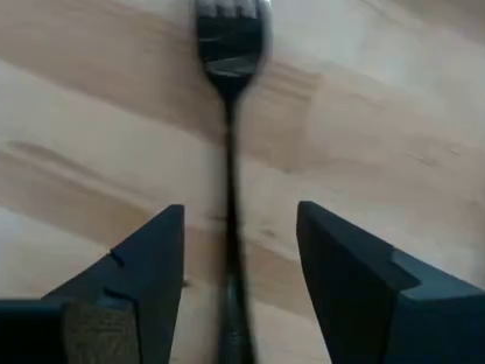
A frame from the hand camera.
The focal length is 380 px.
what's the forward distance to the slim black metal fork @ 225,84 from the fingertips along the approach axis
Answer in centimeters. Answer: 3.6 centimeters.
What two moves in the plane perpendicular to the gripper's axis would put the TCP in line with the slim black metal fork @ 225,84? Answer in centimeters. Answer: Left: 0.4 centimeters, up: 3.2 centimeters.
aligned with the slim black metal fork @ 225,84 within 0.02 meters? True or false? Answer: False.
